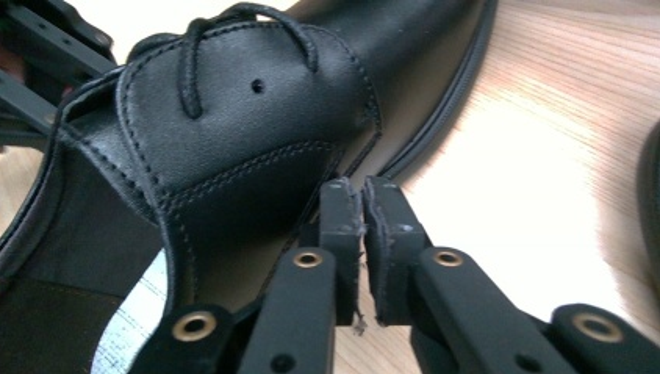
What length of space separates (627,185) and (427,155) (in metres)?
0.077

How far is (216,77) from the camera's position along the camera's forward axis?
8.2cm

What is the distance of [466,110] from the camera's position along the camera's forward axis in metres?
0.163

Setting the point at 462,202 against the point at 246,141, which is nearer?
the point at 246,141

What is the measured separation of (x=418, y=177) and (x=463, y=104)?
4.3 centimetres

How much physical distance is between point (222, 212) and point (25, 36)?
149 millimetres

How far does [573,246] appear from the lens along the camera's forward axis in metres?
0.130

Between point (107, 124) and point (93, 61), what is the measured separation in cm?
11.9

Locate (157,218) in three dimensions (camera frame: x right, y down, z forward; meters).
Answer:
(-0.038, 0.007, 0.074)

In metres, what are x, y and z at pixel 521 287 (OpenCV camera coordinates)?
(0.074, 0.039, 0.131)

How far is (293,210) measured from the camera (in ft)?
0.314

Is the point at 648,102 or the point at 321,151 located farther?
the point at 648,102

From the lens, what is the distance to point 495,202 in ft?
0.475

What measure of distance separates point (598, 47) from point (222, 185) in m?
0.177

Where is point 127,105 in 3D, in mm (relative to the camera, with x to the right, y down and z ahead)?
(-44, -18, 74)

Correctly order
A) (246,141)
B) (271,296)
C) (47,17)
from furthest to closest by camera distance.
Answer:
1. (47,17)
2. (246,141)
3. (271,296)

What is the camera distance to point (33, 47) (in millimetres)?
155

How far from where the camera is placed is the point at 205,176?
0.078 metres

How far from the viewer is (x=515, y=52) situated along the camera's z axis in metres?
0.166

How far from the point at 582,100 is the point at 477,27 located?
2.27 inches

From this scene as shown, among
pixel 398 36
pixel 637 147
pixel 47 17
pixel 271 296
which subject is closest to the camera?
pixel 271 296

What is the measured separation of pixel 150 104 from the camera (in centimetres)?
7.6

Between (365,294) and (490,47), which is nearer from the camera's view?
(365,294)
